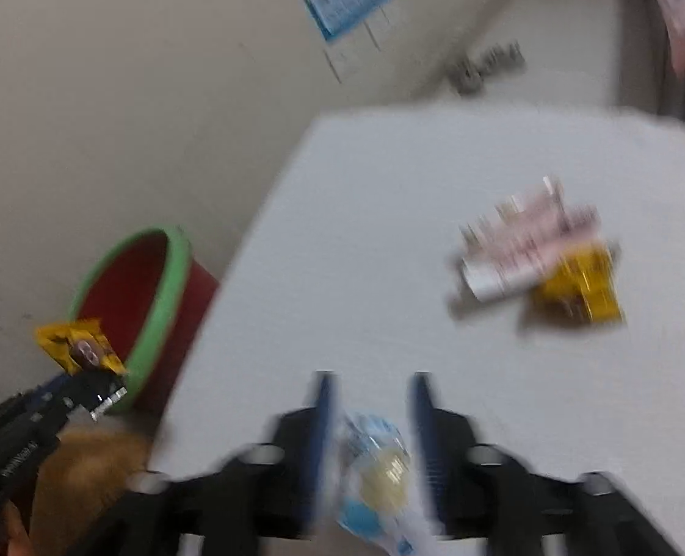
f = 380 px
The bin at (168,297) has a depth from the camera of 33.6 cm.
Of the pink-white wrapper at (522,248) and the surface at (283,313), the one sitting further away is the surface at (283,313).
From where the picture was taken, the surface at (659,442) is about 14.4 cm away.
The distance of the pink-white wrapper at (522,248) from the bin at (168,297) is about 30.8 cm.
